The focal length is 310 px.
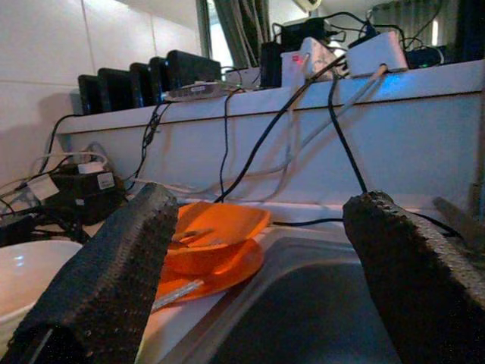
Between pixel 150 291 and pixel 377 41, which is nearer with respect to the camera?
pixel 150 291

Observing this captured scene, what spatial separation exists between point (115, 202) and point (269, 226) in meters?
0.376

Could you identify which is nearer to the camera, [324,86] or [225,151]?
[324,86]

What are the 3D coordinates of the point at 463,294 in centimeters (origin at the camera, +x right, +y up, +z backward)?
(4.1, -2.1, -5.7)

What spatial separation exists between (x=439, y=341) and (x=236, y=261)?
351mm

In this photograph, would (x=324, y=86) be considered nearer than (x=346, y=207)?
No

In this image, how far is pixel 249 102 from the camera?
50.3 cm

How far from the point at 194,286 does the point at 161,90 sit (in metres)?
0.468

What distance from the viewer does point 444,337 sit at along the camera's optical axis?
0.199ft

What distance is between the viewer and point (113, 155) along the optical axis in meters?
0.729

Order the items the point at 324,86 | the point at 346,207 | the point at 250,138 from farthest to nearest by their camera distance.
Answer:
the point at 250,138, the point at 324,86, the point at 346,207

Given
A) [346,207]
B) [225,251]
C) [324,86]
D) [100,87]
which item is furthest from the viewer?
[100,87]

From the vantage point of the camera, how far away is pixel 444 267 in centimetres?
6.1

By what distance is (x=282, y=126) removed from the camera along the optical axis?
48.8 centimetres

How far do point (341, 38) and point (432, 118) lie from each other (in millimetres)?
193

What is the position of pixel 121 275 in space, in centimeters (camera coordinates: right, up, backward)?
(-2.4, -1.9, -6.0)

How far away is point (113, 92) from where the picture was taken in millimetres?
750

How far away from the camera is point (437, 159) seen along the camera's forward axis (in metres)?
0.402

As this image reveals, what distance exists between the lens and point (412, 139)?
0.410 meters

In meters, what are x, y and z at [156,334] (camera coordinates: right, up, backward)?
(-0.084, -0.150, -0.294)

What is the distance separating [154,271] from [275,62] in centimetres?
51.8

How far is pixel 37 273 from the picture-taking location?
32.6cm

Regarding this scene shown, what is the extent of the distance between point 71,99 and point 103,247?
0.912 metres
